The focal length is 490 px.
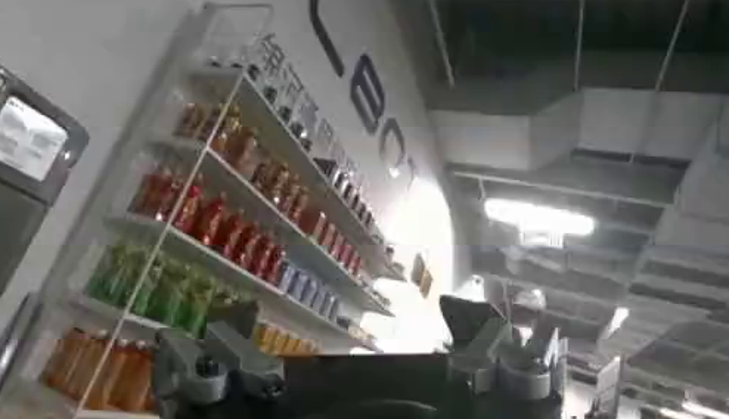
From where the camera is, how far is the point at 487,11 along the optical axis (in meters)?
4.416

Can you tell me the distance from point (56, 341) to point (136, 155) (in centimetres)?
75.4

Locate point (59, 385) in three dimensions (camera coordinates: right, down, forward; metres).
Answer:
(-1.067, 0.617, 1.642)

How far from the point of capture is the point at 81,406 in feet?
5.186

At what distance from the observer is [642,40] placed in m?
4.012

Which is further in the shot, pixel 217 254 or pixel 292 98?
pixel 292 98

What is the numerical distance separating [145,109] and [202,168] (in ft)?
1.119

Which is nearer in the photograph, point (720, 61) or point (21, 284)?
point (21, 284)

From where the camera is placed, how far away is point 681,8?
3571 millimetres

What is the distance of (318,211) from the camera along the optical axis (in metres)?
2.957

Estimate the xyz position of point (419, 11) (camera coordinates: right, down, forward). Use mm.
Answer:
(482, -1751, 4302)

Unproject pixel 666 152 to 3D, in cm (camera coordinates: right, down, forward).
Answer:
(274.1, -52.1, 461.1)

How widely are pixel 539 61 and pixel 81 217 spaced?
4.206 m

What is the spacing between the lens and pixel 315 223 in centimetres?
295.3

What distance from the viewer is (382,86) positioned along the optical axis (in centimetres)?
394.4

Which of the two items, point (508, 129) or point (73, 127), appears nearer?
point (73, 127)

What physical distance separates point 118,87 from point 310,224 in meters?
1.383

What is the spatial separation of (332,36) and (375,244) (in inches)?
56.68

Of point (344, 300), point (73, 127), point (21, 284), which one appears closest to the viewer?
point (73, 127)

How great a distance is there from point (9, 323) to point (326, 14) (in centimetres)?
234.1

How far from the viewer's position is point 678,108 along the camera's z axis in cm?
403.4

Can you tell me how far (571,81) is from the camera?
443.2 centimetres

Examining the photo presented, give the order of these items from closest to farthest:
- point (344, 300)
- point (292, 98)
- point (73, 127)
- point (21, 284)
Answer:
point (73, 127)
point (21, 284)
point (292, 98)
point (344, 300)
